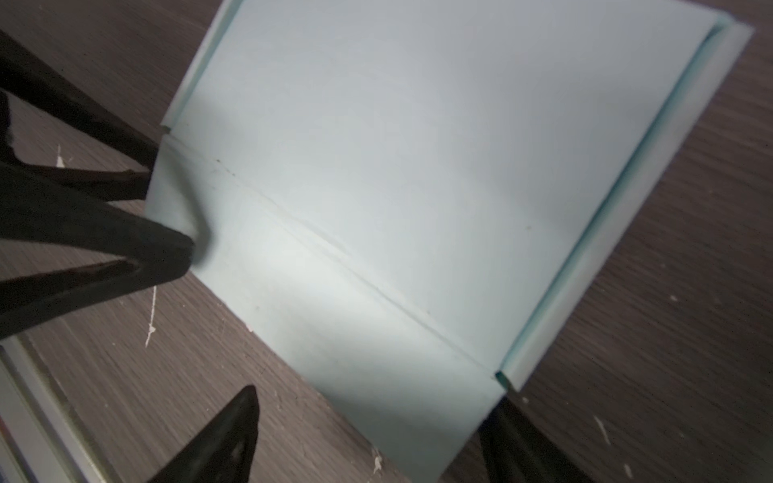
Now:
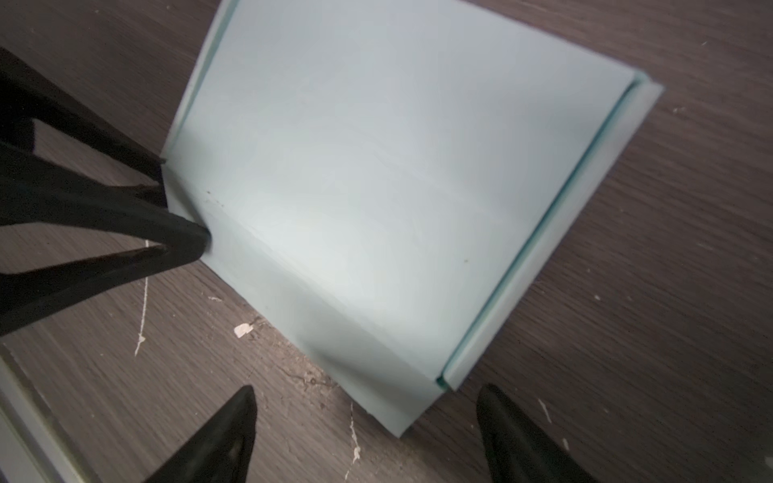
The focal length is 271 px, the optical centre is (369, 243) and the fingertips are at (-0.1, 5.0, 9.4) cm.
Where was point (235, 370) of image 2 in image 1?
[247, 366]
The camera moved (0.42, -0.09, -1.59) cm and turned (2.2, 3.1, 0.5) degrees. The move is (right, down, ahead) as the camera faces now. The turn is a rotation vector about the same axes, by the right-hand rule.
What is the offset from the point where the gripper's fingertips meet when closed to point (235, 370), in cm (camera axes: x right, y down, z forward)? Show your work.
Match in image 1: (247, 366)
Lens distortion: small
Corrected for the turn = (247, 366) rotated by (-2.2, -3.1, -0.5) degrees = (228, 383)
Shift in y = 383 - 370 = 13 px
Pixels from centre = 383 - 243 = 140 px
Depth = (focal length × move down - pixels from centre × move ahead) / shift = (271 × (-0.09) - 140 × (-1.59)) / 13 = (-24.39 - (-222.6)) / 13 = 198.21 / 13 = 15.2 cm
Right of the camera ≈ -7.5 cm
Down from the camera ≈ 6.7 cm
From the fingertips = (right, down, depth) - fingertips = (-7.5, 6.7, 15.2) - (-0.1, 5.0, 9.4) = (-7.4, 1.7, 5.8) cm
Is that point where the fingertips would close? no
